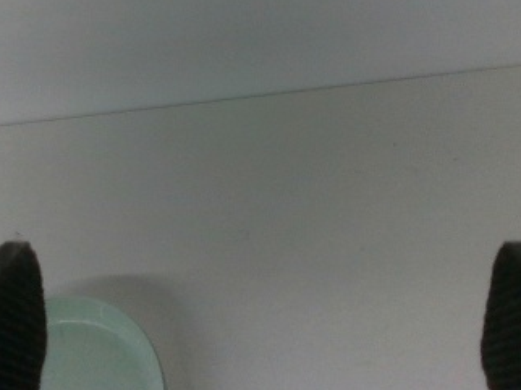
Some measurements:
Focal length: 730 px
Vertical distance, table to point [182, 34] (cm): 7.8
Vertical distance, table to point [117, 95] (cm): 2.0
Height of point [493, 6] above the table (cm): 6.0
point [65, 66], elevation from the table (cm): 6.2
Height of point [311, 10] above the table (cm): 8.3
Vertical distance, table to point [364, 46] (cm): 3.8
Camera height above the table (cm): 43.7
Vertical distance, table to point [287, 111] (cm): 0.0
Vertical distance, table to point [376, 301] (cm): 0.0
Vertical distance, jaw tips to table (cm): 33.3
